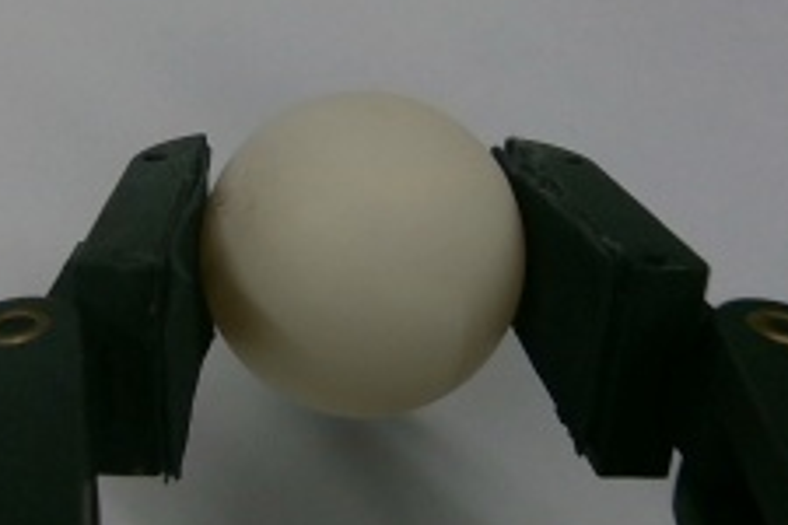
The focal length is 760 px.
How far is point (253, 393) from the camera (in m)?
0.131
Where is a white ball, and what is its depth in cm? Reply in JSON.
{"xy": [362, 253], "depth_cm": 7.7}
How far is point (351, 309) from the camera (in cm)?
7.7
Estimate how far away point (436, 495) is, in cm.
12.5
